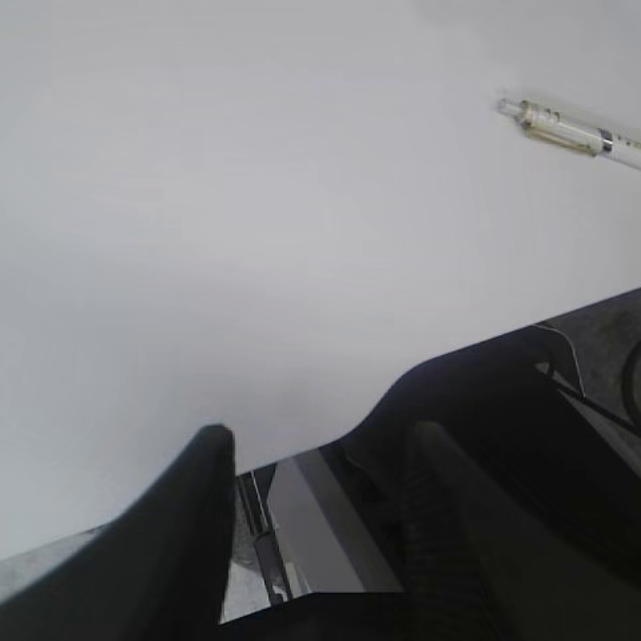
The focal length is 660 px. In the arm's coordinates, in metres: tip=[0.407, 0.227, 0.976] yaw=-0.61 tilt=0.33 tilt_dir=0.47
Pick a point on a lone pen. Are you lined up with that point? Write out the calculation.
Lone pen: pixel (616, 146)
Going straight down, the gripper lands at: (248, 333)
Gap right in the image ≈ 0.191 m
Gap up in the image ≈ 0.095 m
Image right, in the arm's axes = (cos(yaw), sin(yaw)) = (cos(-0.61), sin(-0.61)) = (0.820, -0.573)
Image up, in the arm's axes = (-sin(yaw), cos(yaw)) = (0.573, 0.820)
Move = gap right × image right + gap up × image up = 0.191 × (0.820, -0.573) + 0.095 × (0.573, 0.820) = (0.211, -0.032) m
New position = tip + move = (0.407, 0.227) + (0.211, -0.032) = (0.618, 0.195) m
Length of the move = √(0.211² + (-0.032)²) = 0.213 m
Lined up (within 0.02 m)? 0.213 ≥ 0.02, so no
